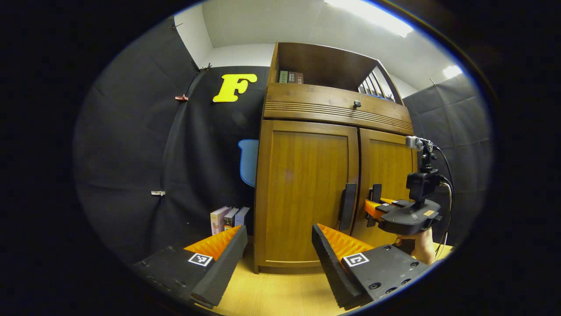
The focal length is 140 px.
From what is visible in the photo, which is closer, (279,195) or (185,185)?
(279,195)

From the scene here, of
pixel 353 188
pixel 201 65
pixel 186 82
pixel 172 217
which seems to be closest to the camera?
pixel 353 188

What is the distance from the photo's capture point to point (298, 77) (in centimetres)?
65.7

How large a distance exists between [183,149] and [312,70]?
1.002 metres

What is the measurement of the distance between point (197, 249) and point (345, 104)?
0.510 metres

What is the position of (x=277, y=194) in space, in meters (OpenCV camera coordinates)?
(-0.007, 0.106, 0.366)

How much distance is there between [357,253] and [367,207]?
0.302 metres

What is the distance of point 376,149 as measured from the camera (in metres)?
0.368

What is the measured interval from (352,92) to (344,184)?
1.194 ft

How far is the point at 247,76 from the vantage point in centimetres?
89.1

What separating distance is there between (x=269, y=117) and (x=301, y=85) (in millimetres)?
177

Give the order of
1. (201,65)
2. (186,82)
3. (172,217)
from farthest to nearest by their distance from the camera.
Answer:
(201,65)
(186,82)
(172,217)

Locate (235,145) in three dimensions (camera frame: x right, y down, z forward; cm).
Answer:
(-26.5, -9.5, 79.9)

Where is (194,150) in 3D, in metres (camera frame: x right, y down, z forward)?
(-0.528, -0.062, 0.753)

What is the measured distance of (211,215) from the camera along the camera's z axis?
454 mm

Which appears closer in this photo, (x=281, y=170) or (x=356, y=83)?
(x=281, y=170)

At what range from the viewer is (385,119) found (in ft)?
1.230

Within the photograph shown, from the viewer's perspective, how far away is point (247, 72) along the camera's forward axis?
2.960 ft

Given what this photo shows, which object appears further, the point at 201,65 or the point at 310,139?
the point at 201,65

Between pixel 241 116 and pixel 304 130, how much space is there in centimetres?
58.8

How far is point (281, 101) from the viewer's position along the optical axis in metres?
0.400

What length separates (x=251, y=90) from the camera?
0.869 m

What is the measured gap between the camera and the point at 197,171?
0.742 metres
